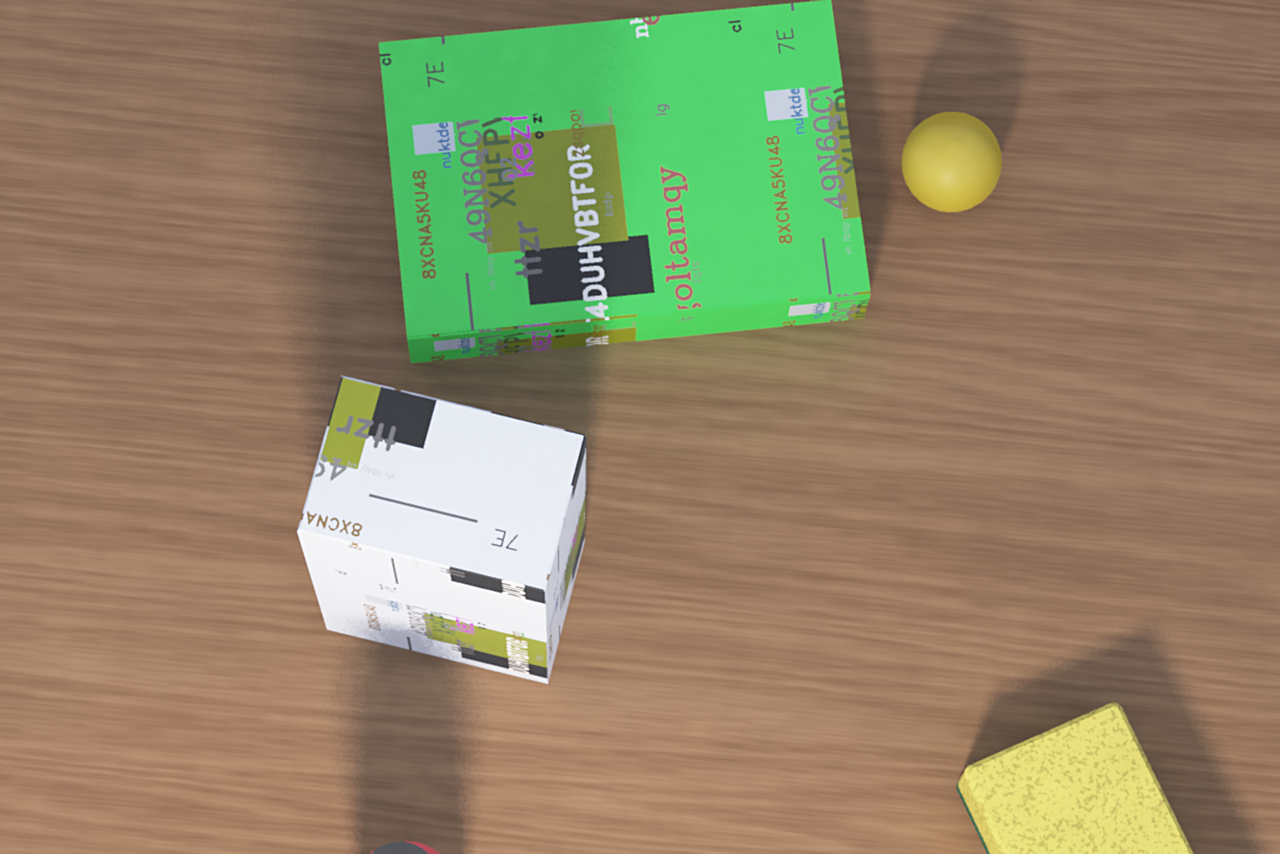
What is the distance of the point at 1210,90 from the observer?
1.519 metres

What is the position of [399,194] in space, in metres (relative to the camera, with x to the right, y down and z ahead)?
(-0.101, -0.098, 1.461)

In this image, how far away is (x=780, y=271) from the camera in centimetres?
145.5

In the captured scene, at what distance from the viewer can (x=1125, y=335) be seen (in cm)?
148.6

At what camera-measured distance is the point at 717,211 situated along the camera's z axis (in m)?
1.462

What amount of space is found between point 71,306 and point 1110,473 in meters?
0.448

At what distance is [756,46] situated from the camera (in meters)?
1.483

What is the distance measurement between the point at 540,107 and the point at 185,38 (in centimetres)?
16.6

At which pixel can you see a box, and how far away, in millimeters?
(445, 528), 1287 millimeters

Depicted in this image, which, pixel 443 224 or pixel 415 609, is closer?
pixel 415 609

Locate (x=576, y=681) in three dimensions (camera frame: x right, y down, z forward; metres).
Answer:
(-0.026, 0.106, 1.440)

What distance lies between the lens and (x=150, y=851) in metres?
1.416

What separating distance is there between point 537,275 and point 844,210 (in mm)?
133

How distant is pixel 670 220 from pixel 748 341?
64 mm

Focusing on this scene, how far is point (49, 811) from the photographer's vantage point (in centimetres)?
142.0

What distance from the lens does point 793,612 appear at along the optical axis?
145.0 centimetres

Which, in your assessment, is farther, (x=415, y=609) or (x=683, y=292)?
(x=683, y=292)
